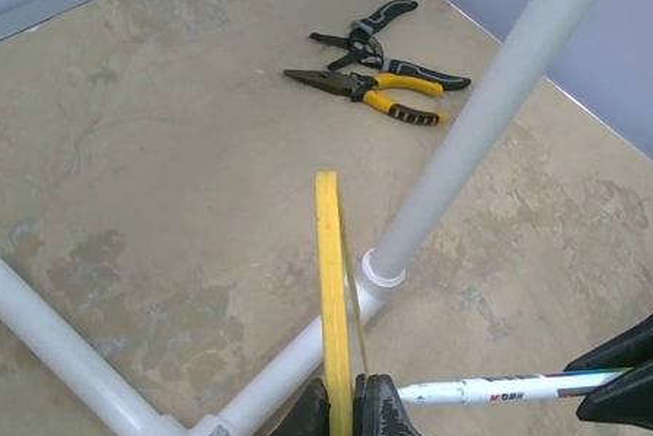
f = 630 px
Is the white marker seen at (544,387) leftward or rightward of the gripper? right
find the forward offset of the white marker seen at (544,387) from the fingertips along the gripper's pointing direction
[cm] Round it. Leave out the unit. 6
